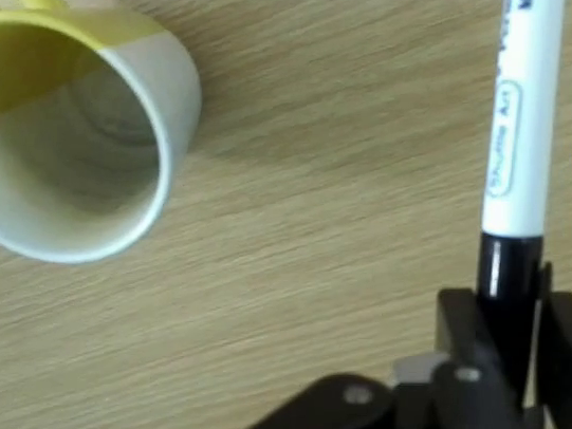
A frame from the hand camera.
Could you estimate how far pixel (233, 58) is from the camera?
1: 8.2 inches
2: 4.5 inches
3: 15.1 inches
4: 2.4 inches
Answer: 3: 15.1 inches
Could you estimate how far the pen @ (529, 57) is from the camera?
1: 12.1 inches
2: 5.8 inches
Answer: 2: 5.8 inches
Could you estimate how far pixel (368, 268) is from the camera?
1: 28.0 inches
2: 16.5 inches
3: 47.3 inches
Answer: 2: 16.5 inches
